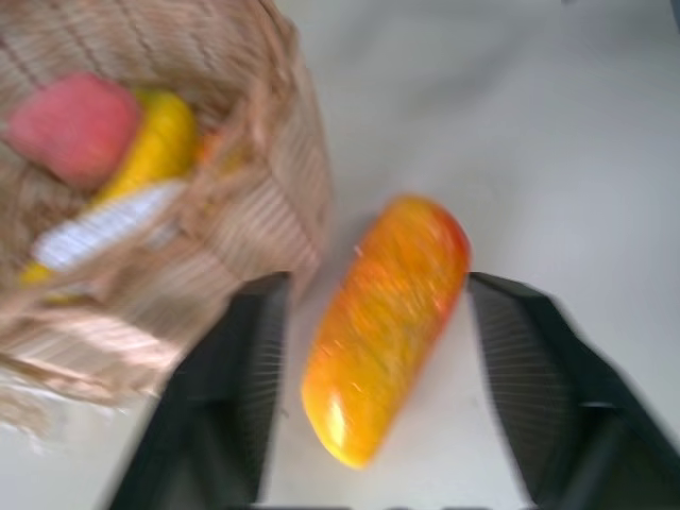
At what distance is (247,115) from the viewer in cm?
13.2

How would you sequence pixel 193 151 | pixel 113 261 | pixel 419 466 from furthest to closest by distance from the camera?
pixel 193 151 > pixel 419 466 > pixel 113 261

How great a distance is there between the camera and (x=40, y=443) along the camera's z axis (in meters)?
0.201

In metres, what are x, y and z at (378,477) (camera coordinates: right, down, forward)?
(0.015, 0.087, 0.164)

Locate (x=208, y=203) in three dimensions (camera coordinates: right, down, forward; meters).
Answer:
(-0.039, -0.016, 0.125)

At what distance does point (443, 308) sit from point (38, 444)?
7.97 inches

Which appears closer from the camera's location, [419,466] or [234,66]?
[419,466]

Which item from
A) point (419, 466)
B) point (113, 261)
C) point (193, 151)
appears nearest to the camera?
point (113, 261)

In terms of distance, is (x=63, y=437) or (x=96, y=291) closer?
(x=96, y=291)

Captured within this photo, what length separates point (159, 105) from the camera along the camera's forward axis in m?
0.233

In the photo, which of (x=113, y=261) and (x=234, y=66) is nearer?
(x=113, y=261)

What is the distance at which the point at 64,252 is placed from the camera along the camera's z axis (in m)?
0.178

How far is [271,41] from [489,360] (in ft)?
0.418

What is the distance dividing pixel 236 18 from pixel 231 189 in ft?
0.385

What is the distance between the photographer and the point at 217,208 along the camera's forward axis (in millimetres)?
128

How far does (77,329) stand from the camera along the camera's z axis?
0.127 m

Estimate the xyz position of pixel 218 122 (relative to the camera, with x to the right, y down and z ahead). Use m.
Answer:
(-0.077, -0.085, 0.268)

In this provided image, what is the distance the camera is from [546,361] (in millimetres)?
67

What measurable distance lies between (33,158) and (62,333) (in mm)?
145

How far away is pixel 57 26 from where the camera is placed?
8.74 inches

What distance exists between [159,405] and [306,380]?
9.6cm

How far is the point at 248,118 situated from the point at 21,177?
196mm

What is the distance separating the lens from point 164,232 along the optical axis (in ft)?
0.394
